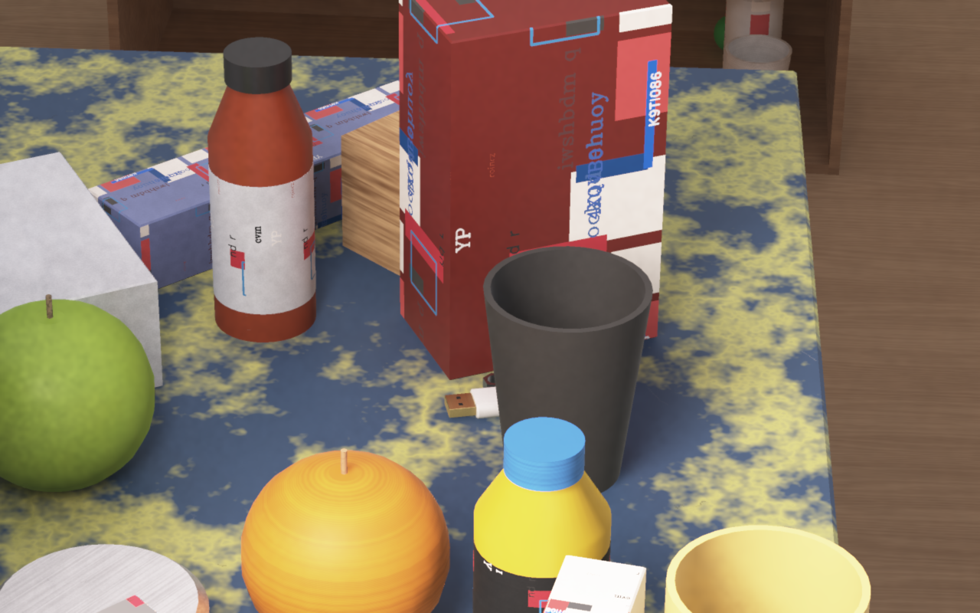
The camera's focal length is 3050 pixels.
more distant: the surface at column 560, row 513 or the surface at column 427, row 136 = the surface at column 427, row 136
true distance the bottle at pixel column 536, row 518 to the cup at pixel column 570, row 359 = 13 centimeters
the bottle at pixel column 536, row 518 camera depth = 112 centimeters
camera range to the cup at pixel column 570, row 359 = 124 centimeters
the box at pixel column 524, row 149 distance from lens = 132 centimeters
closer to viewer the surface at column 913, row 556 vs the surface at column 208, row 103 = the surface at column 208, row 103
the surface at column 525, row 526 ↔ the surface at column 427, row 136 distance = 26 centimeters
camera-nearest of the surface at column 147, row 108 and the surface at column 525, row 526 = the surface at column 525, row 526
